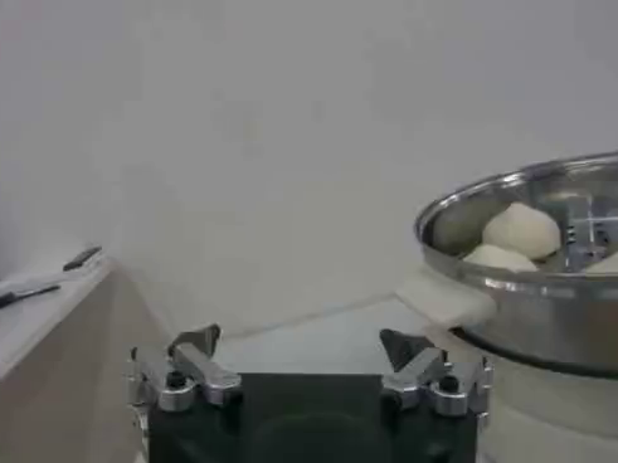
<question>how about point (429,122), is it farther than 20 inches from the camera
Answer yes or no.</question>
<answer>Yes.</answer>
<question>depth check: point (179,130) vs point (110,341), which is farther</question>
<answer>Point (110,341).</answer>
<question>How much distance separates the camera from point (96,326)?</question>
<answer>29.5 inches.</answer>
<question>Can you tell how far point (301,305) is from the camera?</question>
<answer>29.7 inches.</answer>
